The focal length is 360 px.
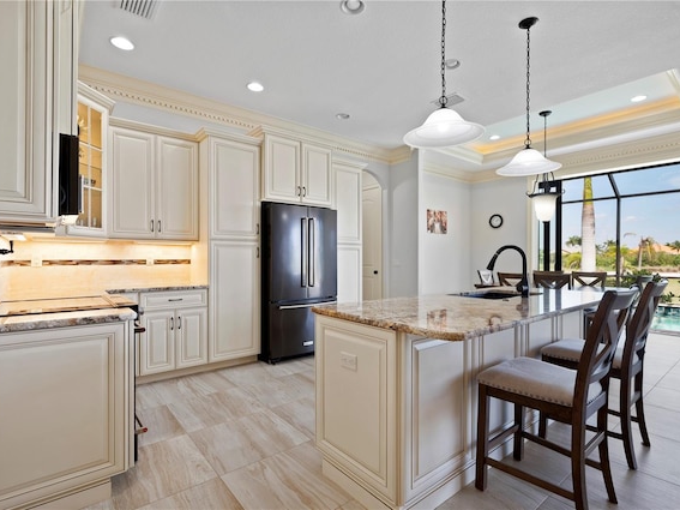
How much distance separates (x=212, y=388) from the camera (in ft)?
10.6

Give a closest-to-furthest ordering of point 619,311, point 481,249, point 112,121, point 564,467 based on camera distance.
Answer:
point 619,311, point 564,467, point 112,121, point 481,249

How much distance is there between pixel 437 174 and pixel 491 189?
3.93 feet

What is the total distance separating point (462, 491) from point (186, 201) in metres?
3.44

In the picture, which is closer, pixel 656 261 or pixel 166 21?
pixel 166 21

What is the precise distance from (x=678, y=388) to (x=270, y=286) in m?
3.89

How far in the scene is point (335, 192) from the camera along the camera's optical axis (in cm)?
469

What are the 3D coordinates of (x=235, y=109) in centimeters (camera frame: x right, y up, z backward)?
(-120, 167, -415)

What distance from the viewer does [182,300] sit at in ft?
11.4

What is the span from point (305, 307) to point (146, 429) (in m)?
2.01

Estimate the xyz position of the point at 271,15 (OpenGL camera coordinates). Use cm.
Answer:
(-49, 172, -257)

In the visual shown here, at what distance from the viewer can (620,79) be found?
11.0 feet

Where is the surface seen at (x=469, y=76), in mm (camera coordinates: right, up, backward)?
(1233, 1697, -3366)

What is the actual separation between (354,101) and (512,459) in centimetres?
358

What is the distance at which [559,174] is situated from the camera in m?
5.90

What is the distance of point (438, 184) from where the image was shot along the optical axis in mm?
6680

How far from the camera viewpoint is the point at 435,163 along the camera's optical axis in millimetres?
6464

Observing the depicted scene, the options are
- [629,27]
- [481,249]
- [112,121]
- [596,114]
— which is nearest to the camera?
[629,27]

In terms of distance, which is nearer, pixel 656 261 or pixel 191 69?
pixel 191 69

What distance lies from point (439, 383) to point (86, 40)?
3.56 metres

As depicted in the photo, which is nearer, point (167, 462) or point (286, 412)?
point (167, 462)

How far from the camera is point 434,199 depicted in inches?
260

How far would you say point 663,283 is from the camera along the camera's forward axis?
1935 millimetres
